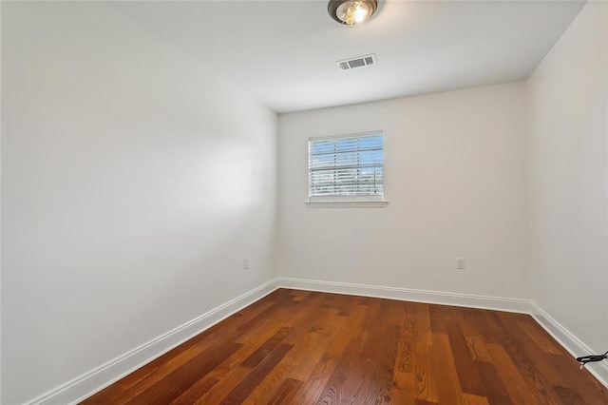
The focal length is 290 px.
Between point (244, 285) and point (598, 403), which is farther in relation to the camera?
point (244, 285)

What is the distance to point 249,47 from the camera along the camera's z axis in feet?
7.39

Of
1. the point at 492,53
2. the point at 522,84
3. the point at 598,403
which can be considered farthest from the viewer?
the point at 522,84

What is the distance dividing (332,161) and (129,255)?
2531mm

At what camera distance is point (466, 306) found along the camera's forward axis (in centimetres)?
302

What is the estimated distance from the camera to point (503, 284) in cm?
294

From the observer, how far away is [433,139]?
3199 mm

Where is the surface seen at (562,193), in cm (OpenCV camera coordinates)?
(197, -7, 217)

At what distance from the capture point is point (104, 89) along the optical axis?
173 cm

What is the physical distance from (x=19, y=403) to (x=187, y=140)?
182cm

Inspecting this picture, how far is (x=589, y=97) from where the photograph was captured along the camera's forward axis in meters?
1.82

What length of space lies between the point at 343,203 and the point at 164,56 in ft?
7.76

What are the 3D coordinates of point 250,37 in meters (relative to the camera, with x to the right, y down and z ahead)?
(-0.40, -1.23, 2.13)

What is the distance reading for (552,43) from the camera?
7.27 feet

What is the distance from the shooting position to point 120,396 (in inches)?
62.6

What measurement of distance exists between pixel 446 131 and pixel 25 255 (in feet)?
11.7

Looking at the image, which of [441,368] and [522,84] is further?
[522,84]

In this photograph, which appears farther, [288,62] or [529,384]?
[288,62]

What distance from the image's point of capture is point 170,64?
87.1 inches

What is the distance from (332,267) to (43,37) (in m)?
3.19

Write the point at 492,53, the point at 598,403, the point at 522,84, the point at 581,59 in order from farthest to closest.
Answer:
the point at 522,84 → the point at 492,53 → the point at 581,59 → the point at 598,403

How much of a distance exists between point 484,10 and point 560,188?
1.44 meters

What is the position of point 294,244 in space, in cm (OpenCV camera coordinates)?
(-13, 56, 380)
